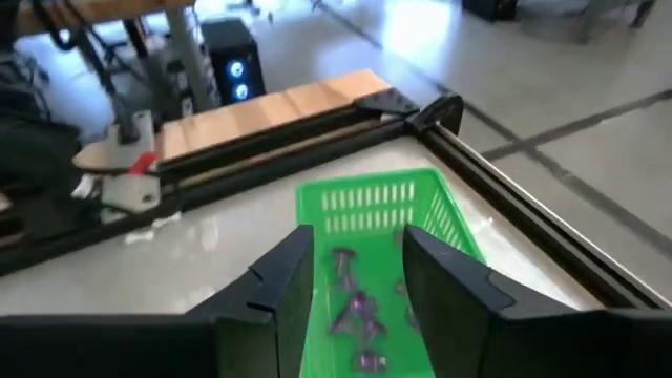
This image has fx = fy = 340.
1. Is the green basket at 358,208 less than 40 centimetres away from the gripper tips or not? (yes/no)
yes
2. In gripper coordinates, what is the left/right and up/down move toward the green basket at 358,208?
right 0.9 centimetres, then down 6.0 centimetres
